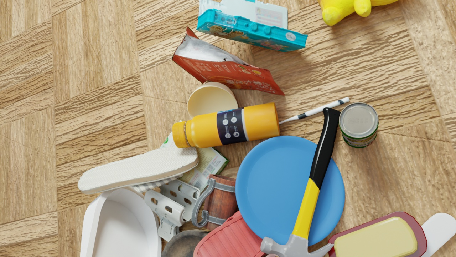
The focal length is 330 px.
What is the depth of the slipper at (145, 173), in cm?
74.7
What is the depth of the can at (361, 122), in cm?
62.7
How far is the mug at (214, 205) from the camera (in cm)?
71.3
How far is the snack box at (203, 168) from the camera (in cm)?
80.7
